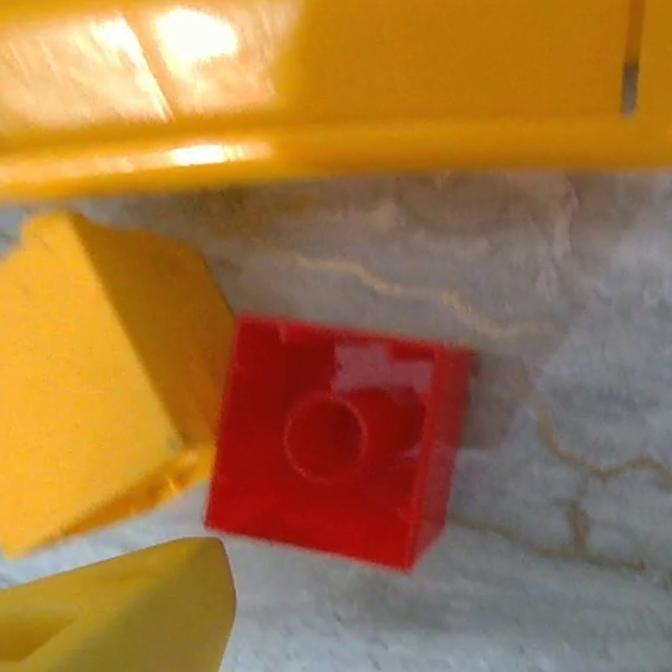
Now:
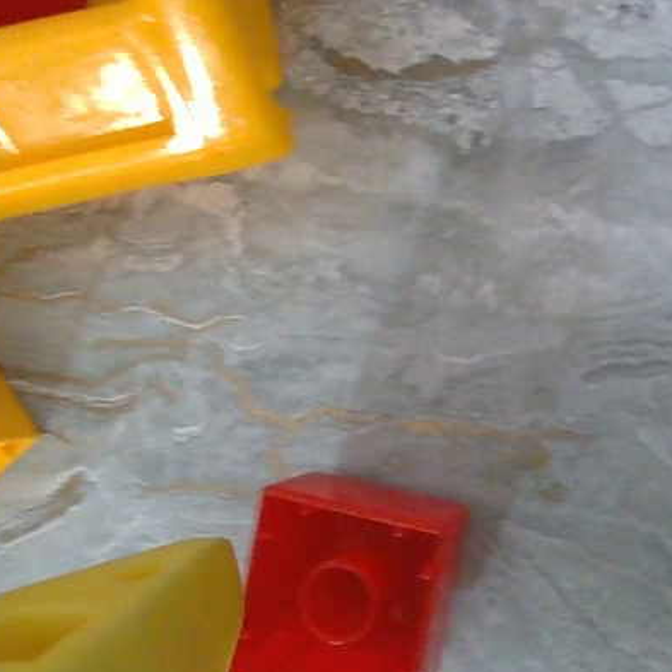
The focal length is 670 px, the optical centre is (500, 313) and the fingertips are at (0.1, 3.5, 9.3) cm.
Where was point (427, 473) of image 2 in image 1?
out of view
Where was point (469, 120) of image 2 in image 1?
out of view
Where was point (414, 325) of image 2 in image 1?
out of view
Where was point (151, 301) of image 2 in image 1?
[443, 291]
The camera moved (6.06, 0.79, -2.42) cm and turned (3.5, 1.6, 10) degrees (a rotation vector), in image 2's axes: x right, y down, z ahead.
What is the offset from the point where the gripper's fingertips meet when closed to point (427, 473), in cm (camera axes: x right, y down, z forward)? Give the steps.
Same point in image 1: out of view, so can't triangulate
Estimated depth ≈ 12.9 cm
Right of the camera = (x − centre x) × depth / focal length = (427 − 500) × 12.9 / 670 = -1.4 cm
Down from the camera = (y − centre y) × depth / focal length = (473 − 313) × 12.9 / 670 = 3.1 cm
Offset = (right, down, depth) − fingertips = (-1.4, 3.1, 12.9) − (0.1, 3.5, 9.3) = (-1.5, -0.4, 3.6) cm
If I closed now, would that point be between the fingertips? no
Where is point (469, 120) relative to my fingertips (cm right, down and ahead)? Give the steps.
Same point in image 1: out of view, so can't triangulate
Estimated depth ≈ 13.4 cm
Right of the camera = (x − centre x) × depth / focal length = (469 − 500) × 13.4 / 670 = -0.6 cm
Down from the camera = (y − centre y) × depth / focal length = (120 − 313) × 13.4 / 670 = -3.9 cm
Offset = (right, down, depth) − fingertips = (-0.6, -3.9, 13.4) − (0.1, 3.5, 9.3) = (-0.7, -7.4, 4.1) cm
If I closed now, would that point be between the fingertips? no
